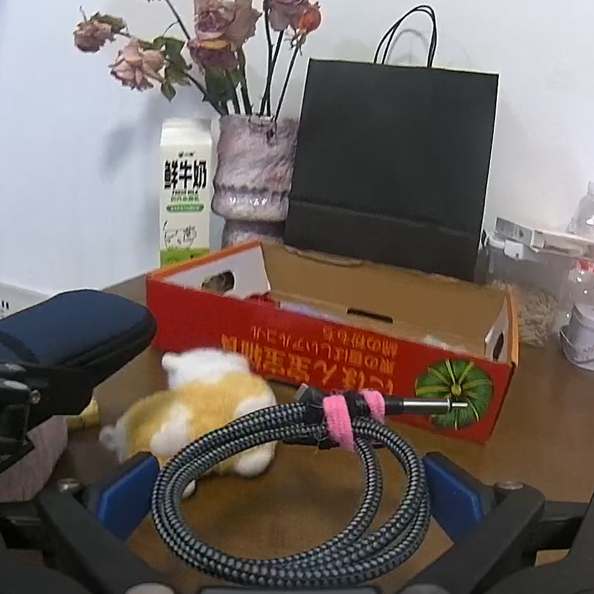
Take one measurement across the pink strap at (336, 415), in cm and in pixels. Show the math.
True span ≈ 1.8 cm
Edges: (332, 395), (344, 448)
Span in the image = √((344 - 332)² + (448 - 395)²) = 54 px
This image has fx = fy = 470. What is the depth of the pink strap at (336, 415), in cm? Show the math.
Distance = focal length · true span / span in the image = 470 · 1.8 / 54 = 15.7 cm
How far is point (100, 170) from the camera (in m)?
0.841
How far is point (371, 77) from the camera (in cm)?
51.0
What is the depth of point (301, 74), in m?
0.634
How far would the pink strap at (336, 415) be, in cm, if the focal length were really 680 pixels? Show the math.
Distance = focal length · true span / span in the image = 680 · 1.8 / 54 = 22.7 cm
